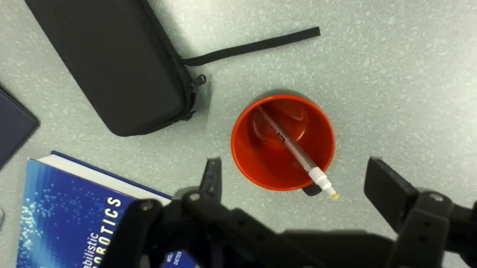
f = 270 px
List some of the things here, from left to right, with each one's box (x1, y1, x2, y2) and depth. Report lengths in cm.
dark notebook: [0, 84, 39, 168], 35.2 cm
blue book: [17, 151, 196, 268], 34.7 cm
black zippered case: [25, 0, 320, 136], 25.8 cm
orange cup: [231, 90, 335, 191], 29.4 cm
white marker pen: [258, 106, 339, 200], 22.9 cm

